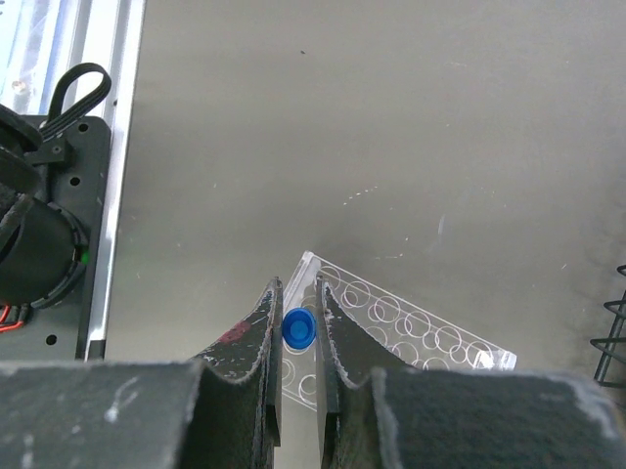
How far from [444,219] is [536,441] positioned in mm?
251

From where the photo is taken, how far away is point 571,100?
0.305 metres

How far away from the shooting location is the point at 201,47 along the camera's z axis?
0.296 metres

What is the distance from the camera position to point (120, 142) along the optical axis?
0.269 m

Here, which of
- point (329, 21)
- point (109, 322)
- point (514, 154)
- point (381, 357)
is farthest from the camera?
point (329, 21)

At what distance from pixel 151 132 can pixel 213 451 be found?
27.5cm

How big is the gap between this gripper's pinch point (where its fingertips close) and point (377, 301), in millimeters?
110

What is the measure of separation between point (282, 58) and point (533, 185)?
21.3cm

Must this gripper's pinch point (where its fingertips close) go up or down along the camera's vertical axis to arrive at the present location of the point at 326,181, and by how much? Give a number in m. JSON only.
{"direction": "up", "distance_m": 0.060}

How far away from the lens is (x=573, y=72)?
31.3 cm

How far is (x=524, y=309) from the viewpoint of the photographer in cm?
25.3

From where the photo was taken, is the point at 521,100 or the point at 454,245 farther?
the point at 521,100

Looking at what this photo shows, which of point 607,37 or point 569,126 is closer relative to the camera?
point 569,126

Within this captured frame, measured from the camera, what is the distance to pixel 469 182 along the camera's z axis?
278mm

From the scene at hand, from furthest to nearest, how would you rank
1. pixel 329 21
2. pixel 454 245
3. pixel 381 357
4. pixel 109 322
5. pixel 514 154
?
pixel 329 21
pixel 514 154
pixel 454 245
pixel 109 322
pixel 381 357

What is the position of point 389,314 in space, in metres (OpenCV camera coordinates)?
(0.049, 0.049, 0.246)

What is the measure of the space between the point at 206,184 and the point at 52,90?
0.443 ft

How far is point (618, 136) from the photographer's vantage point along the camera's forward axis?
0.298 m

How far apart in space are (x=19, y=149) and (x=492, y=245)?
271 mm

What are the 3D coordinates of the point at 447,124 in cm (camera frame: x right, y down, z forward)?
(10.2, -8.6, 29.0)

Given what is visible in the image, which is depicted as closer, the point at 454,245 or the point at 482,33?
the point at 454,245

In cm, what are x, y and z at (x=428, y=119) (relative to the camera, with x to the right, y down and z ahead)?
(8.8, -9.0, 29.1)

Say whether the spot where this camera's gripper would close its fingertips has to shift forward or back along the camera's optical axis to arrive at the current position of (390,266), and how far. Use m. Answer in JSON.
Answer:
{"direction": "forward", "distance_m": 0.107}

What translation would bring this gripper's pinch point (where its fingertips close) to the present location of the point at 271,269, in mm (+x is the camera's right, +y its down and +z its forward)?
(-23, 0, 101)

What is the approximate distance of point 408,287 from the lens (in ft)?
0.828

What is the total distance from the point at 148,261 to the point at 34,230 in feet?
0.220

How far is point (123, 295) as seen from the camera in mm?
239
